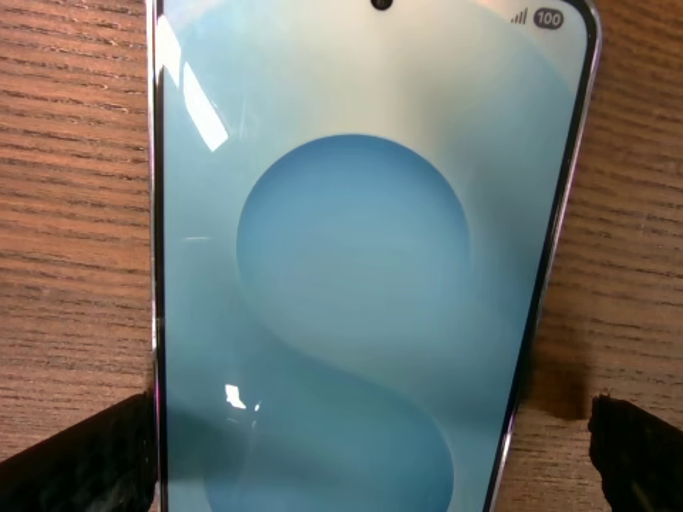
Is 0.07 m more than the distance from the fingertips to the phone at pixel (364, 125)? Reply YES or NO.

YES.

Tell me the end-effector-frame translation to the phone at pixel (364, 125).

0.003 m left, then 0.057 m up, then 0.012 m forward.

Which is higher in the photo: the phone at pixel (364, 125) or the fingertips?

The phone at pixel (364, 125).

